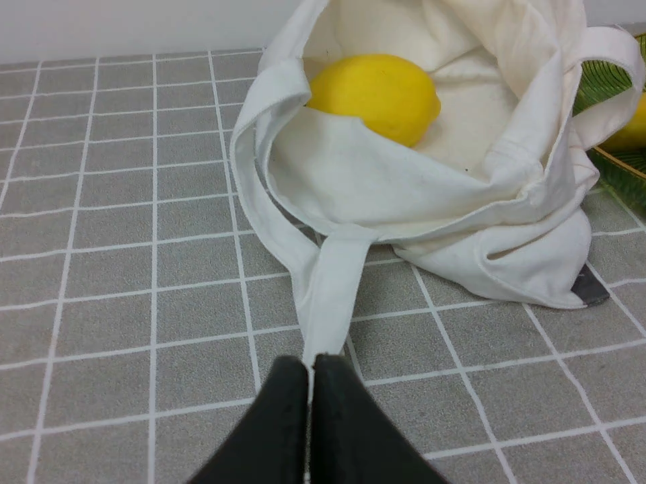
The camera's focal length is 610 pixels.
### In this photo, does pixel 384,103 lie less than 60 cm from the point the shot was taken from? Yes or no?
yes

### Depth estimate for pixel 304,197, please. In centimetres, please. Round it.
34 cm

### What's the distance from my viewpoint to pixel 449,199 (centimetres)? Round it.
30 cm

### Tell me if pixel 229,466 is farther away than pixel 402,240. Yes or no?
no

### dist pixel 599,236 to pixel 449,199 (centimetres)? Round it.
12 cm

